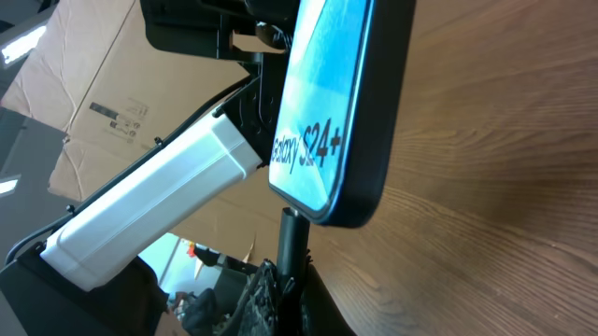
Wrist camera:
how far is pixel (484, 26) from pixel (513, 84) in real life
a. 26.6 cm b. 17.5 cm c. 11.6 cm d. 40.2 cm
b. 17.5 cm
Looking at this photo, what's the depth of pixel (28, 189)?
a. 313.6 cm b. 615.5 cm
a. 313.6 cm
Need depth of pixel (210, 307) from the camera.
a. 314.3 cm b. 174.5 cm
a. 314.3 cm
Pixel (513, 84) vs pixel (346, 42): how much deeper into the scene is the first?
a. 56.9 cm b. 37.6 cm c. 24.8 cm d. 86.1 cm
b. 37.6 cm
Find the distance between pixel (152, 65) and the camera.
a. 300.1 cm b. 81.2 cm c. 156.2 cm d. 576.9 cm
b. 81.2 cm
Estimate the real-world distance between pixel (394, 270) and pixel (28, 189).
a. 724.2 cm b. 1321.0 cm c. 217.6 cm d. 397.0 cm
d. 397.0 cm
